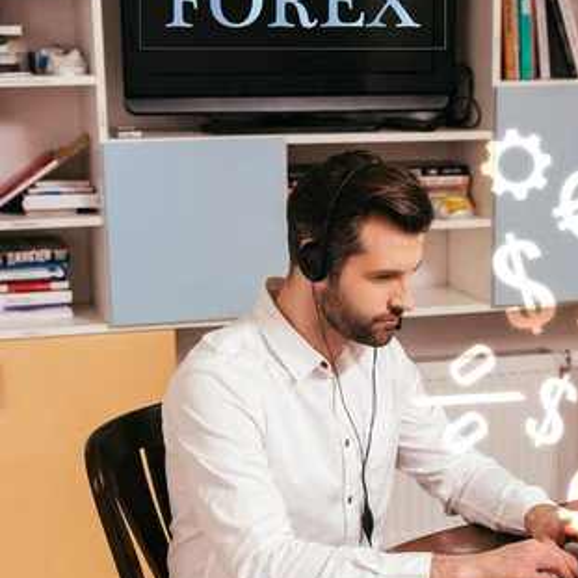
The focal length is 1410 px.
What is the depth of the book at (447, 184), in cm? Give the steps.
Edges: (419, 181), (470, 181)
Physical size ≈ 12.1 cm
Size in the image = 470 - 419 = 51 px
Depth = focal length × physical size / size in the image = 1410 × 12.1 / 51 = 334.5 cm
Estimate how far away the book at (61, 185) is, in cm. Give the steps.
Edges: (30, 188), (93, 186)
Physical size ≈ 13.6 cm
Size in the image = √((93 - 30)² + (188 - 186)²) = 63 px
Depth = focal length × physical size / size in the image = 1410 × 13.6 / 63 = 304.4 cm
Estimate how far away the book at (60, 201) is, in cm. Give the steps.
Edges: (20, 204), (98, 201)
Physical size ≈ 16.7 cm
Size in the image = √((98 - 20)² + (204 - 201)²) = 78 px
Depth = focal length × physical size / size in the image = 1410 × 16.7 / 78 = 301.9 cm
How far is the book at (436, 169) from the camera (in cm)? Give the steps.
Edges: (407, 168), (468, 167)
Physical size ≈ 14.6 cm
Size in the image = √((468 - 407)² + (168 - 167)²) = 61 px
Depth = focal length × physical size / size in the image = 1410 × 14.6 / 61 = 337.5 cm
